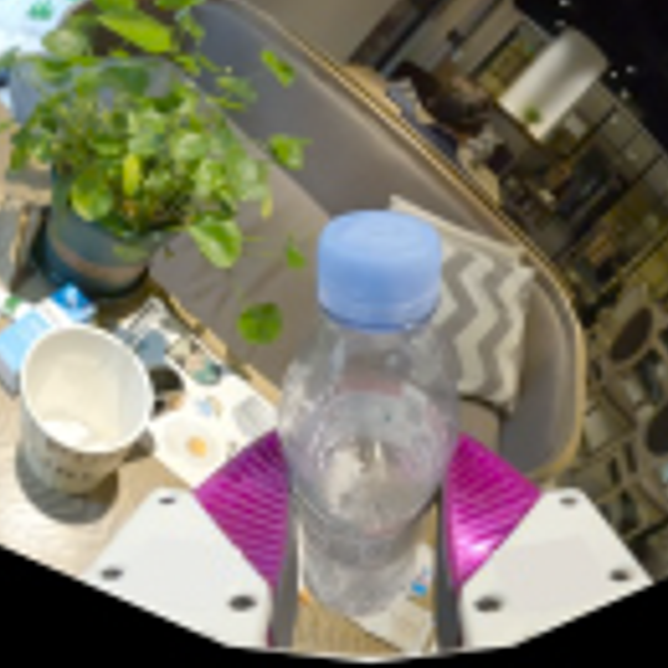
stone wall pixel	Not found
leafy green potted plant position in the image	column 146, row 125
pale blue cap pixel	column 377, row 269
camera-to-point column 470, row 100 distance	1.33 m
